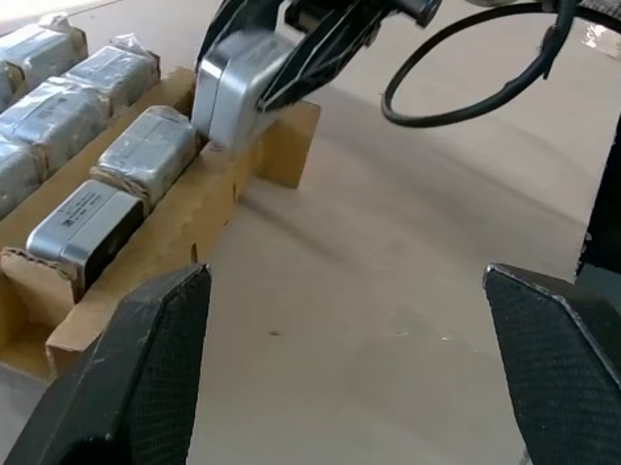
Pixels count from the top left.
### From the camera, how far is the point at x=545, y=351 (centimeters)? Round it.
8 centimetres

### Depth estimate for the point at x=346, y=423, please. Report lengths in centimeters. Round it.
18 centimetres

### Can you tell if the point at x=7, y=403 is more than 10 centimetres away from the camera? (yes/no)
yes

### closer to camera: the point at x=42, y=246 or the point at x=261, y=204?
the point at x=42, y=246

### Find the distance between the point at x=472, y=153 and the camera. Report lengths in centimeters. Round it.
35 centimetres

